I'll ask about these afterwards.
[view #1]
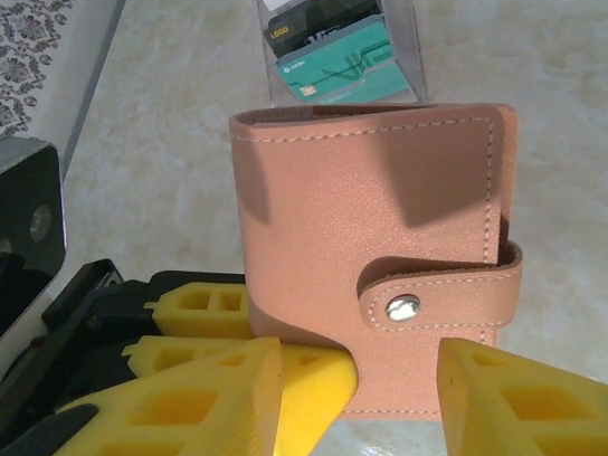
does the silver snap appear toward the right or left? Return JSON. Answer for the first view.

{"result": "right"}

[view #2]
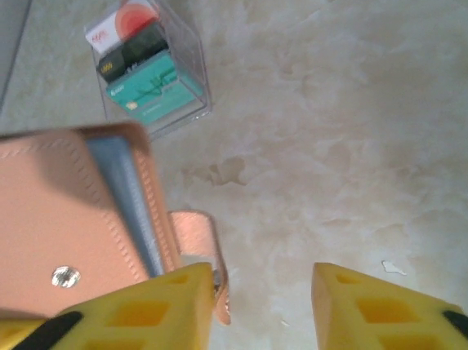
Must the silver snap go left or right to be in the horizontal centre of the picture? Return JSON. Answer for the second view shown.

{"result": "right"}

